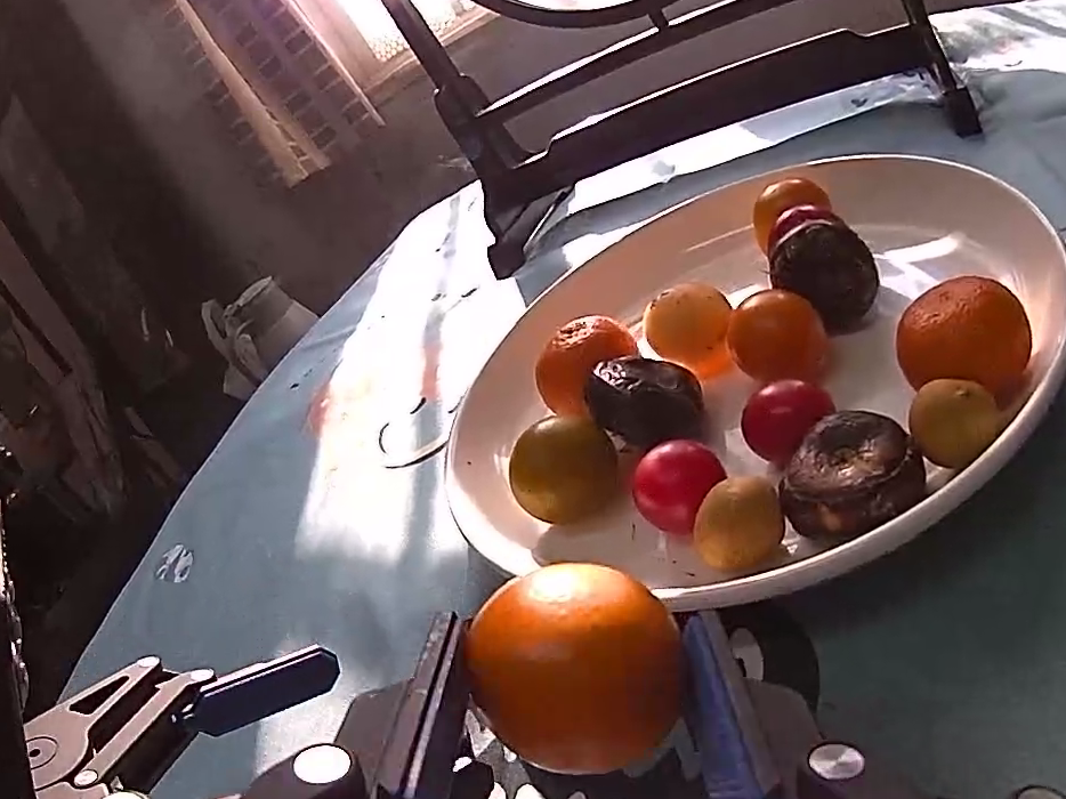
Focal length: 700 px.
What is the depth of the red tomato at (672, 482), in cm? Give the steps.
Actual size ≈ 2.9 cm
Edge pixels: (649, 521), (697, 443)
Size in the image = √((697 − 649)² + (521 − 443)²) = 92 px
Distance from the camera = focal length × actual size / size in the image = 700 × 2.9 / 92 = 22.1 cm
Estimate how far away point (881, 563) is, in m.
0.19
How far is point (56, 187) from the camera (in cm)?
127.2
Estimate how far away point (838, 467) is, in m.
0.19
